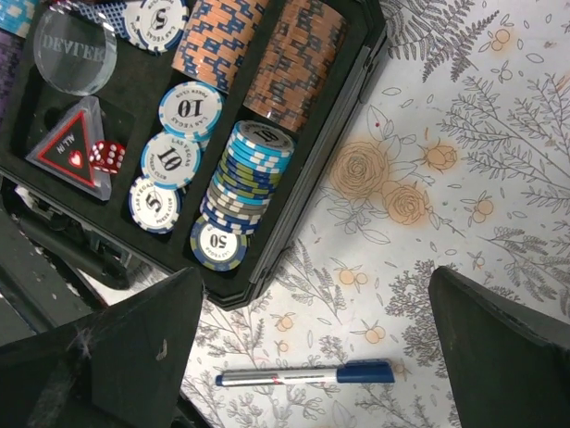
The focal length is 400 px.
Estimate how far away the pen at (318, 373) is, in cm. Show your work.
Physical span ≈ 14.2 cm
Edge pixels: (215, 376), (392, 371)
Apparent span = √((392 − 215)² + (376 − 371)²) = 177 px
Depth = focal length × physical span / apparent span = 400 × 14.2 / 177 = 32.1 cm
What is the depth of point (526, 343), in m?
0.079
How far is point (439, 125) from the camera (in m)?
0.268
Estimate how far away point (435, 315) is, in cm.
14.3
